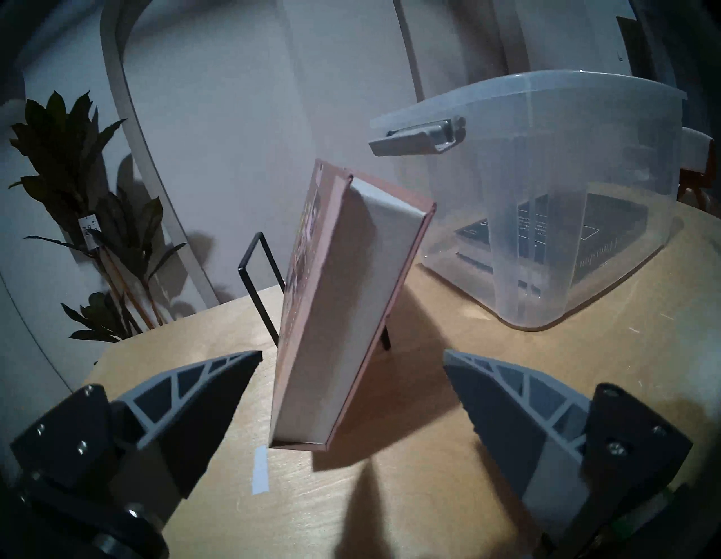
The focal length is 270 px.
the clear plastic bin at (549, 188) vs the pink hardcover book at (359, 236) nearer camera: pink hardcover book
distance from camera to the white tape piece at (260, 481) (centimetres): 19.8
